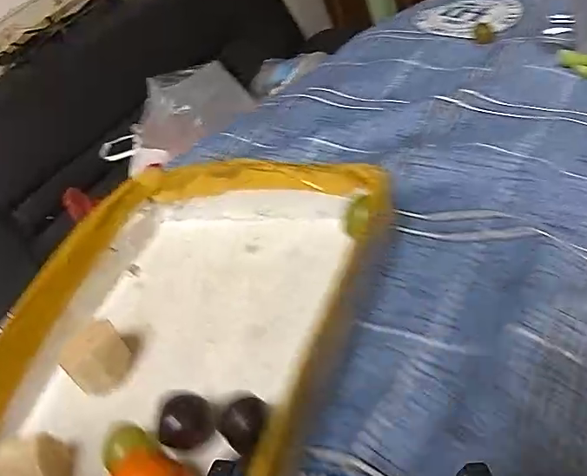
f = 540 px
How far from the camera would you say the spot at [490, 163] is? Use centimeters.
32.2 centimeters.

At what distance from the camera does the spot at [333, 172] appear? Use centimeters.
31.0 centimeters.

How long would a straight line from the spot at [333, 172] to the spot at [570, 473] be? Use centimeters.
20.8 centimeters.

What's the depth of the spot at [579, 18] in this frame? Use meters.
0.390 meters.

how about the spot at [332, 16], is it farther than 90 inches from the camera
Nope.

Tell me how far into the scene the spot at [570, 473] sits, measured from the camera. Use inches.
6.2 inches.

